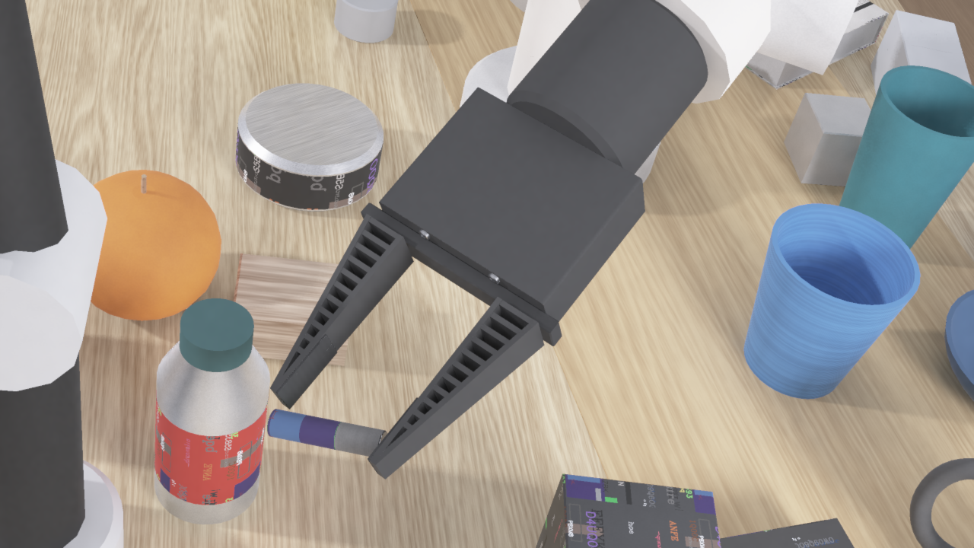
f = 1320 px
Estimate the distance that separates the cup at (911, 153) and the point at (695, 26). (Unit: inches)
11.9
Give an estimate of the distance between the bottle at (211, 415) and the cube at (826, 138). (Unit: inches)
18.5
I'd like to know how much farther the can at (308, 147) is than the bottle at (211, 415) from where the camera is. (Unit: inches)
8.0
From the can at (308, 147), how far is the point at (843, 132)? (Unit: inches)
13.6
